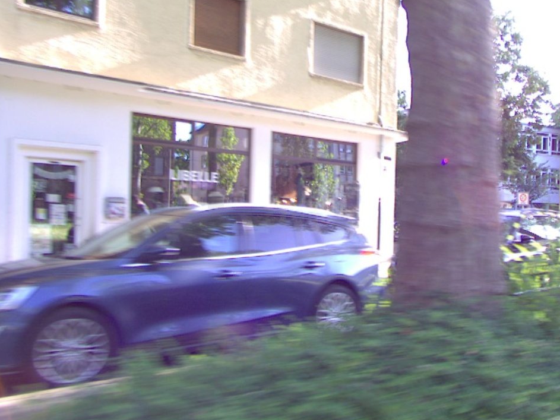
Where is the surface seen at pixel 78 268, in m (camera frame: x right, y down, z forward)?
(-1.57, 0.45, 4.76)

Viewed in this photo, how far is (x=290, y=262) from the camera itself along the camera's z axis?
19.2 ft

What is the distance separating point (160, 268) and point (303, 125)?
1182 cm

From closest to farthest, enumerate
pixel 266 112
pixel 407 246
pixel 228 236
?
1. pixel 407 246
2. pixel 228 236
3. pixel 266 112

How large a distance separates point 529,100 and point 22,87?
28556 mm

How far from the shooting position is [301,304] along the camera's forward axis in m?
5.90

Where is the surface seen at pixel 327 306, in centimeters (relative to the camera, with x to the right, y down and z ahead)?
(50, 97, 611)

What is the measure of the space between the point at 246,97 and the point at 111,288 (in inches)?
436

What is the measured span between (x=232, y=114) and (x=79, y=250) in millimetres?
10007

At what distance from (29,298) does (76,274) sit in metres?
0.38

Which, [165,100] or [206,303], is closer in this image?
[206,303]

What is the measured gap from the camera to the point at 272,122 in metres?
15.8

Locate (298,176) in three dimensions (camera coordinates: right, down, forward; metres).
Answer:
(0.54, -0.92, 16.81)

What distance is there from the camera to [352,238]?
21.1 feet

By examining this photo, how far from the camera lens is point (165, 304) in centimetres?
501

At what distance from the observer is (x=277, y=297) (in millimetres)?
5764

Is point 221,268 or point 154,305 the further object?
point 221,268

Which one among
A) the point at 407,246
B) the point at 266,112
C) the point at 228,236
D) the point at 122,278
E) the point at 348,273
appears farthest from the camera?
the point at 266,112

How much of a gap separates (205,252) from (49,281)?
1.32 metres

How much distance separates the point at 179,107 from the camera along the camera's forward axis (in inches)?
561

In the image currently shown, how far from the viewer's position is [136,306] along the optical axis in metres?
4.91

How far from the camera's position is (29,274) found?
15.1 ft

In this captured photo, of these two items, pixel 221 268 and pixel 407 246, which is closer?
pixel 407 246
